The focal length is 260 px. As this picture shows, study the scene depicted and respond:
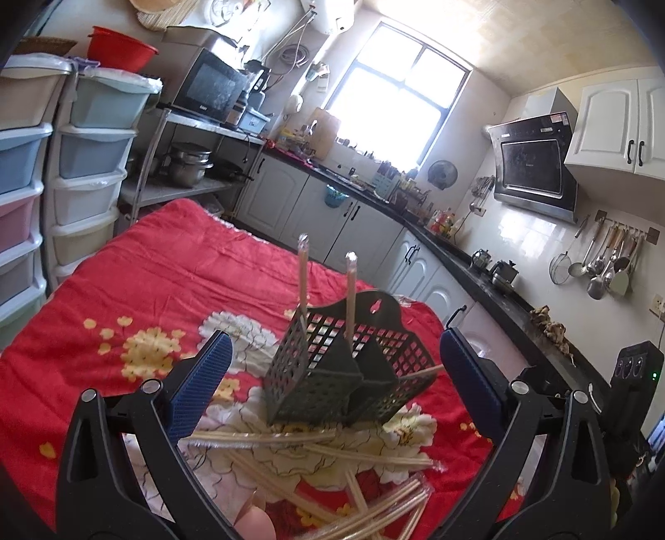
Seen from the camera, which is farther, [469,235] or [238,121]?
[469,235]

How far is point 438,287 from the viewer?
1089 mm

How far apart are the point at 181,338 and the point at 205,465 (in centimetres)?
15.6

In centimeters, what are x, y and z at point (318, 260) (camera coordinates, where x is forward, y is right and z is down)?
(208.9, -10.4, -3.5)

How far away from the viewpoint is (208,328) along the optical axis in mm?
301

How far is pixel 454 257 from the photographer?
137.0 centimetres

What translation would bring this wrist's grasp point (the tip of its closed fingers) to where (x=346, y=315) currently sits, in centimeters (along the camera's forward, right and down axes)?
(13.7, 1.6, 1.9)

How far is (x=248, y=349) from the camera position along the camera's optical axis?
0.31m

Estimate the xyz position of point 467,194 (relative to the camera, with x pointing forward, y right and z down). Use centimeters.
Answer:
(224.3, 135.4, -70.3)

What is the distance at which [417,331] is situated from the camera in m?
0.60

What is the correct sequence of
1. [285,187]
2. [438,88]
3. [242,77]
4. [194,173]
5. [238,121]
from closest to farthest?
[242,77], [194,173], [238,121], [285,187], [438,88]

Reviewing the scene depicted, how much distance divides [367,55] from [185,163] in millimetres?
2243

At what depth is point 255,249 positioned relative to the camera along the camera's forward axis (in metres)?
0.58

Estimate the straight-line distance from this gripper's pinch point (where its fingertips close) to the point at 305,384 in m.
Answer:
0.11

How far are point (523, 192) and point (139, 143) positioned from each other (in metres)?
2.17

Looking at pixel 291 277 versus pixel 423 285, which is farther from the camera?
pixel 423 285

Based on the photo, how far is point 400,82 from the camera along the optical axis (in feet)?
6.86

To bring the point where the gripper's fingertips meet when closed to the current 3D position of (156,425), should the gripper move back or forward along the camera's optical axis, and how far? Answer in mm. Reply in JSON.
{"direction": "back", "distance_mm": 85}

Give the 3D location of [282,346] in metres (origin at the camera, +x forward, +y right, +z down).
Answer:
(0.265, -0.053, 0.088)

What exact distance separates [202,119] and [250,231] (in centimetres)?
120.9

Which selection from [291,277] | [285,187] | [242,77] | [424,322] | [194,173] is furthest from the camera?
[285,187]

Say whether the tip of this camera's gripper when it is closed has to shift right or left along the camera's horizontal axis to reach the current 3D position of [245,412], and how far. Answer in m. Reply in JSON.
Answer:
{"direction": "left", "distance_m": 0.087}

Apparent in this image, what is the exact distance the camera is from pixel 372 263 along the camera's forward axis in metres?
2.06

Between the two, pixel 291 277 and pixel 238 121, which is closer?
pixel 291 277

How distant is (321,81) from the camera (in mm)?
2003

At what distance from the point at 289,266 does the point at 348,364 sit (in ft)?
1.22

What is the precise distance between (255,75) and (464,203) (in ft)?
6.94
